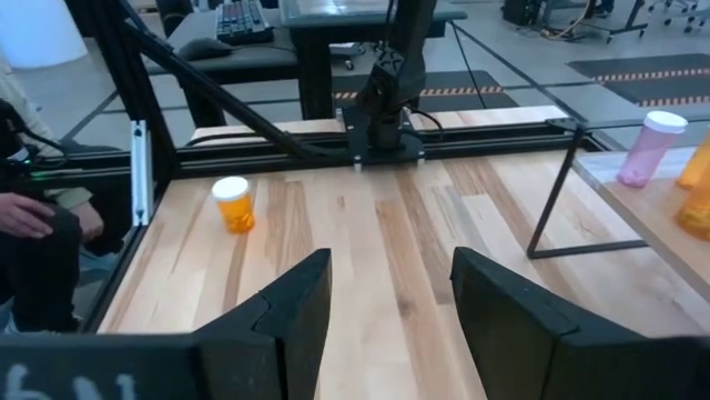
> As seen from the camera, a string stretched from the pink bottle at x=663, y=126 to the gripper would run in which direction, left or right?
left
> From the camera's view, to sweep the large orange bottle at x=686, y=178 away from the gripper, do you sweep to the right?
yes
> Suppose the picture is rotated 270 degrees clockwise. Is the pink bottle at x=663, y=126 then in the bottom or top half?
top
